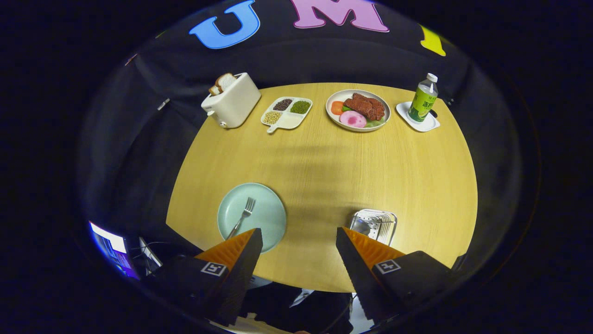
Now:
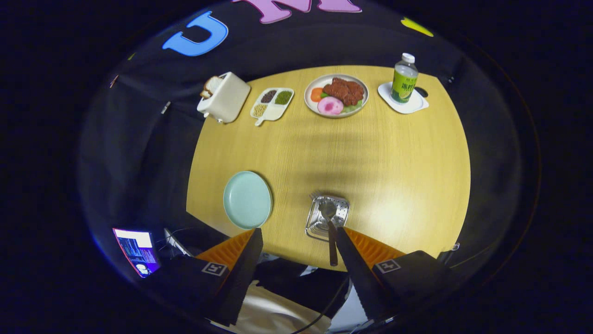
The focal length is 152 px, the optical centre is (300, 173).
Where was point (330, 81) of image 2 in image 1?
[350, 96]
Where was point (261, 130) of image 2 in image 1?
[272, 138]
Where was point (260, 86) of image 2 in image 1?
[272, 94]
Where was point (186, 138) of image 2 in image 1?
[178, 142]
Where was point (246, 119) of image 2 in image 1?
[255, 126]
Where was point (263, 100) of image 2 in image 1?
[276, 108]
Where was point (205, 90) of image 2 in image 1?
[216, 85]
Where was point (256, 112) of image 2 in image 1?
[268, 119]
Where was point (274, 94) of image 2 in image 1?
[289, 103]
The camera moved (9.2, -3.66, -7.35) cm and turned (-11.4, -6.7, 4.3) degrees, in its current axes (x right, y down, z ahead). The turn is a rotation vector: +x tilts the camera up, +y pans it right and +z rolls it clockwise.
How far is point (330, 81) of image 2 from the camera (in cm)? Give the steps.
Match in image 1: (350, 96)
Lens distortion: too large to triangulate
Depth by eye ~ 43.9 cm
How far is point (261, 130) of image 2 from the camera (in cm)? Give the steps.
Match in image 1: (272, 138)
Lens distortion: too large to triangulate
Depth by eye ~ 51.4 cm
